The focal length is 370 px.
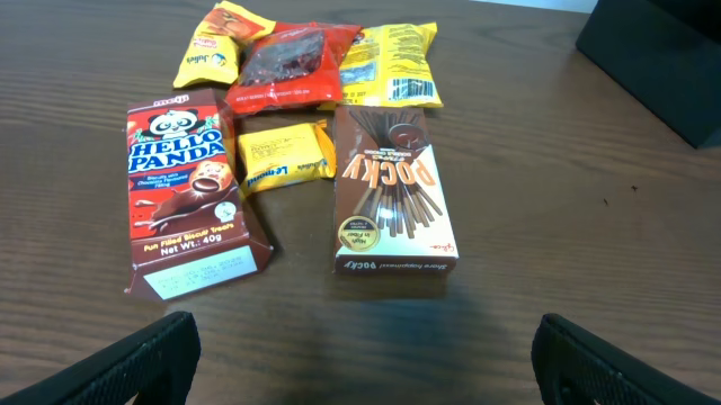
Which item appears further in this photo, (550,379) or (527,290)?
(527,290)

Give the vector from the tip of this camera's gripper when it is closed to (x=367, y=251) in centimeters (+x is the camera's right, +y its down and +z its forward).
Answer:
(0.3, -0.5, 12.0)

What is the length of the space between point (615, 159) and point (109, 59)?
0.50 meters

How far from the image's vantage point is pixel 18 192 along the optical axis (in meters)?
0.25

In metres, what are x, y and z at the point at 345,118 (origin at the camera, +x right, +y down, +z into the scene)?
(-0.014, -0.066, 0.287)

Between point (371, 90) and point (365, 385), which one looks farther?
point (371, 90)

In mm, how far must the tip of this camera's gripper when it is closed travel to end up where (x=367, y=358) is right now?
122

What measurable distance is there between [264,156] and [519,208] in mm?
198

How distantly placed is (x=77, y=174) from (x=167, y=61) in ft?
0.53

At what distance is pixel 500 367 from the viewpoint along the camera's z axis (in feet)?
0.68

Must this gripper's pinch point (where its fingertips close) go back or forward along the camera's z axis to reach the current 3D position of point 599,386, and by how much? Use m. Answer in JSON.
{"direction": "back", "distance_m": 0.026}

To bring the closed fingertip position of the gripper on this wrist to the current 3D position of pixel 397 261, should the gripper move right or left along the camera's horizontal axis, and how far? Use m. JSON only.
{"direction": "right", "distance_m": 0.021}

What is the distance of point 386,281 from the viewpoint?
23.5 centimetres

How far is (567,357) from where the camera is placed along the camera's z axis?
8.0 centimetres

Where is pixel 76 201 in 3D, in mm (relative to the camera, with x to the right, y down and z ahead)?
(-200, -1, 252)

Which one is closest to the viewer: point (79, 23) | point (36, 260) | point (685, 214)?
point (36, 260)

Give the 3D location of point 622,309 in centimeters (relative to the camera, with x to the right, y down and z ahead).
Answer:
(17.0, 7.0, 23.7)

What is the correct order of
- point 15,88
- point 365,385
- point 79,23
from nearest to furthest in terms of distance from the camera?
point 365,385 → point 15,88 → point 79,23

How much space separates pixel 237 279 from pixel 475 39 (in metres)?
0.41

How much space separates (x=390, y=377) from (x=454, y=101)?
10.71 inches

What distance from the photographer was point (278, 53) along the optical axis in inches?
13.39

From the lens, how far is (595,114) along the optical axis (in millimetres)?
378

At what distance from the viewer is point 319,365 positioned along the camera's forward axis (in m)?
0.20

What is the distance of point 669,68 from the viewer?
364 millimetres

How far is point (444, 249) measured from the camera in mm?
221

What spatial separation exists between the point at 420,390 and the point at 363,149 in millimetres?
161

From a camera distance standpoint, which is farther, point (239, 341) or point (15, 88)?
point (15, 88)
